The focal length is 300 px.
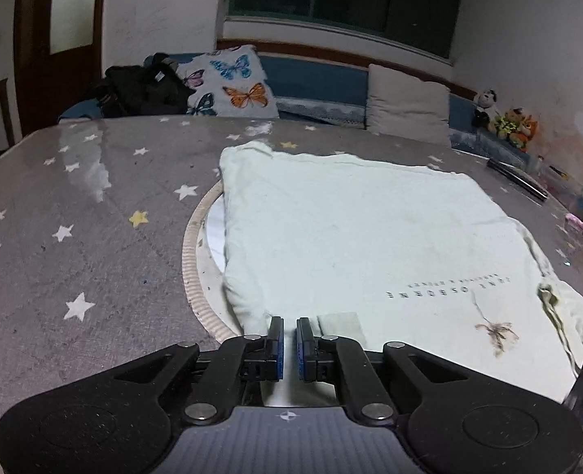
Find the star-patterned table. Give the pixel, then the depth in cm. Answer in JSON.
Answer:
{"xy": [63, 250], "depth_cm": 20.0}

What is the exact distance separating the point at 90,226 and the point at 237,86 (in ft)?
4.599

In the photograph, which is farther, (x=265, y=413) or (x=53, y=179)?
(x=53, y=179)

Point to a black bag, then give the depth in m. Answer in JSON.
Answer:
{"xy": [140, 87], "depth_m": 1.203}

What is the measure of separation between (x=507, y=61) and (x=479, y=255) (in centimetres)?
235.3

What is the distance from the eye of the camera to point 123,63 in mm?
1514

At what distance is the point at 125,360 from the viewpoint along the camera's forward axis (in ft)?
0.466

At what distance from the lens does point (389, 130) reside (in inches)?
65.31

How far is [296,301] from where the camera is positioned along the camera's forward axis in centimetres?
19.6

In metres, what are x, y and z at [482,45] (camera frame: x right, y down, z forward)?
(1.596, -1.627, 1.779)

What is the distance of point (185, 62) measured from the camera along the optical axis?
1383 mm

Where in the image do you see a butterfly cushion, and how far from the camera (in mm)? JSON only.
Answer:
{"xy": [234, 82], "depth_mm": 1397}

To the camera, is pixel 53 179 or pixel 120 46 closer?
pixel 53 179

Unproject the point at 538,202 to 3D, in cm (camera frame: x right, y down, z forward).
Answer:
(49.9, -7.6, 45.9)

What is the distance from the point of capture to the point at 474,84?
1.986 m

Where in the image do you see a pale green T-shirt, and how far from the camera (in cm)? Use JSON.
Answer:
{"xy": [368, 241], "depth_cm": 26.2}

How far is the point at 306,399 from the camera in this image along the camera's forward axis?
0.431 ft

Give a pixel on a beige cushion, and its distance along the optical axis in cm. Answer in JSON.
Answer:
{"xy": [405, 103], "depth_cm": 163.4}

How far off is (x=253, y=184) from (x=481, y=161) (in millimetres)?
554

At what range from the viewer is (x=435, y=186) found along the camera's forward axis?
38.3 centimetres

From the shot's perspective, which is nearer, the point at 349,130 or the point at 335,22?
the point at 349,130

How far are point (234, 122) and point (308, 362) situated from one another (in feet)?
1.529
